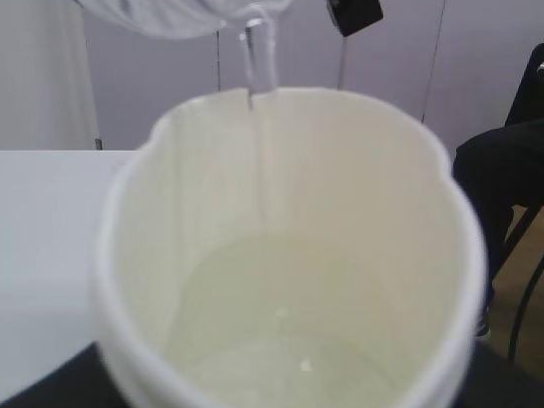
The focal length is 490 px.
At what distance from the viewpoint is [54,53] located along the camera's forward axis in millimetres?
1100

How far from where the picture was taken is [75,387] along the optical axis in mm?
74

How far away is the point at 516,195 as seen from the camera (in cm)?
104.0

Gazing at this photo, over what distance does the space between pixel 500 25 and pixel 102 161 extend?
4.695ft

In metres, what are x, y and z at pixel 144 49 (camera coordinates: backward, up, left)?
(-1.297, 0.412, 0.340)

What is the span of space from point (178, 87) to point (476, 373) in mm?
1374

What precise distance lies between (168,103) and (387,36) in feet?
2.196

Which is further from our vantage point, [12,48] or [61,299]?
[12,48]

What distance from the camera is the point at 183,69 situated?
135.0 cm

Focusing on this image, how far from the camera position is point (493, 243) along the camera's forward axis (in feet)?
3.746

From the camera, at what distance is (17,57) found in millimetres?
958

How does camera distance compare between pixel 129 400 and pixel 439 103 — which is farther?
pixel 439 103

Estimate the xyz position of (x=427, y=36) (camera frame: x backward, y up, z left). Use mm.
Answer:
(-1452, 502, -466)

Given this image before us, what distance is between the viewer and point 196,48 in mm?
1332

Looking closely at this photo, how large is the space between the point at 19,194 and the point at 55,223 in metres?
0.063

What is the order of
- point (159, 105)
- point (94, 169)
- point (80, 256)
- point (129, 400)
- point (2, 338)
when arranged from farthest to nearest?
point (159, 105), point (94, 169), point (80, 256), point (2, 338), point (129, 400)

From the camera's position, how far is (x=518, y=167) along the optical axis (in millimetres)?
998
